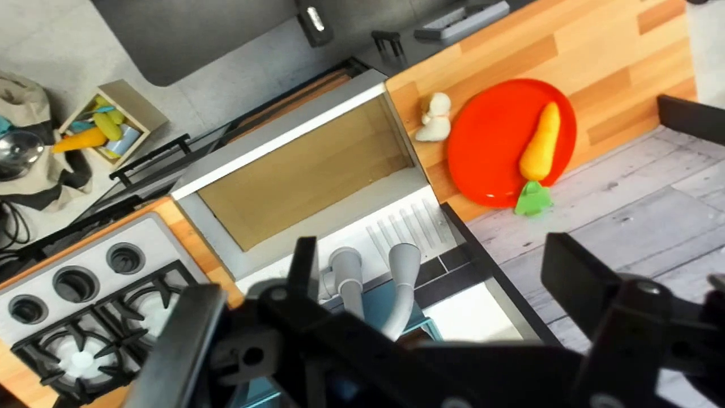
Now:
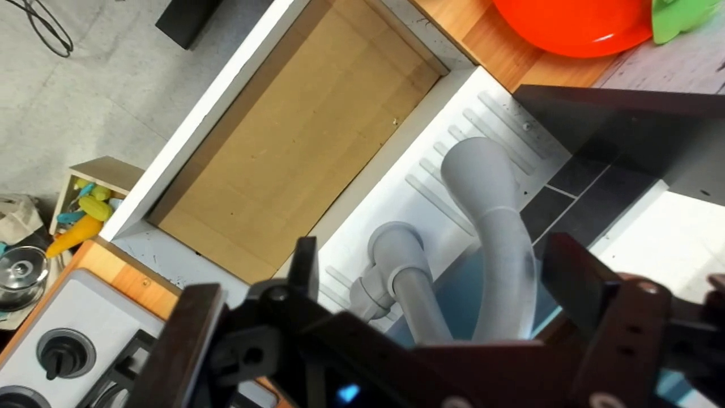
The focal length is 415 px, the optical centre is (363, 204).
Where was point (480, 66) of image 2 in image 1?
[430, 184]
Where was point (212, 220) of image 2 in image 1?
[233, 198]
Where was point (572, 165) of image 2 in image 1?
[455, 250]
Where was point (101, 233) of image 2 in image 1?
[172, 193]
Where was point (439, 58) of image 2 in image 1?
[411, 157]
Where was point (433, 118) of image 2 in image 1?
[394, 200]
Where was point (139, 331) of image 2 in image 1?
[178, 260]
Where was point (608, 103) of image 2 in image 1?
[470, 246]
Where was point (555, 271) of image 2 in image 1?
on the gripper
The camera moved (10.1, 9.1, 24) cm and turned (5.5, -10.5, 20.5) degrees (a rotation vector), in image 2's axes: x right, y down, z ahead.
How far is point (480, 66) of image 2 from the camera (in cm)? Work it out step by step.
In image 1: (430, 184)
Lens distortion: small
Without the rotation = (430, 184) rotated by (-5.5, 10.5, -20.5) degrees = (505, 186)
Shift in y = 186 - 66 = 120 px
Pixels from centre = 186 - 204 = -18 px
Depth = (focal length * move down - pixels from centre * move ahead) / shift = (415 * 9.1 - (-18) * 24) / 120 = (3776.5 - (-432)) / 120 = 4208.5 / 120 = 35.1 cm
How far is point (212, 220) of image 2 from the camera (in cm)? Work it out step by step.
In image 1: (233, 198)
Lens distortion: small
Without the rotation = (233, 198) rotated by (-5.5, 10.5, -20.5) degrees = (323, 268)
Shift in x = 323 - 212 = 111 px
Pixels from centre = 323 - 363 = -40 px
Depth = (focal length * move right - pixels from centre * move ahead) / shift = (415 * 10.1 - (-40) * 24) / 111 = (4191.5 - (-960)) / 111 = 5151.5 / 111 = 46.4 cm
